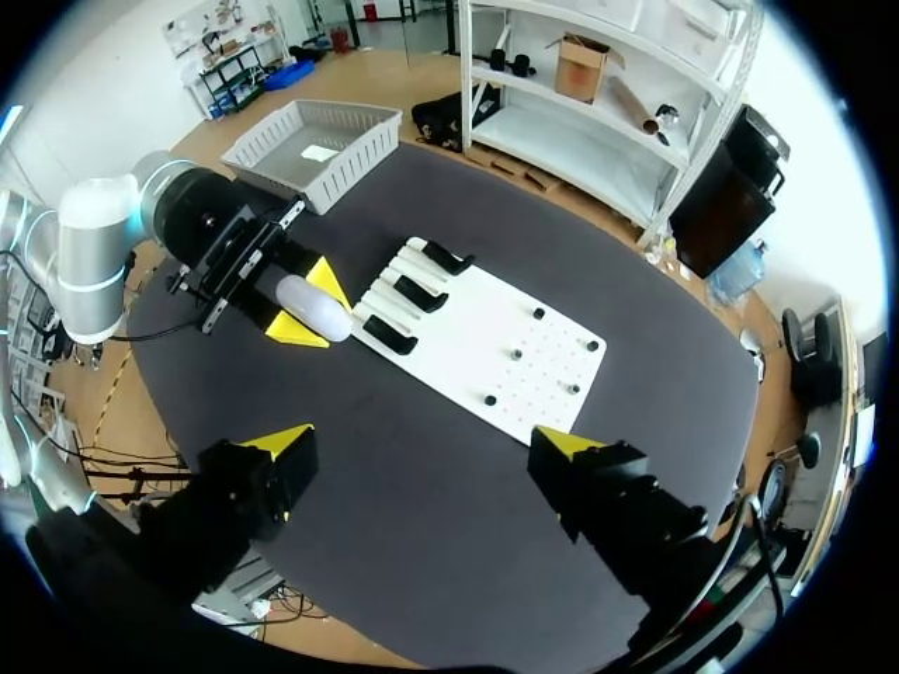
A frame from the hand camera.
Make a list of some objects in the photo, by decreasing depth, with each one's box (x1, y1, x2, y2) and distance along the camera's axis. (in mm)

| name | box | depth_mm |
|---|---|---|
| cardboard box | [465, 145, 497, 167] | 1477 |
| black bag | [412, 84, 500, 152] | 1446 |
| cardboard box | [492, 154, 527, 178] | 1445 |
| cardboard box | [525, 166, 562, 194] | 1376 |
| white metal shelf | [472, 105, 656, 227] | 1247 |
| white metal shelf | [472, 65, 690, 170] | 829 |
| gray plastic basket | [222, 100, 402, 215] | 512 |
| white pegboard | [353, 237, 607, 444] | 336 |

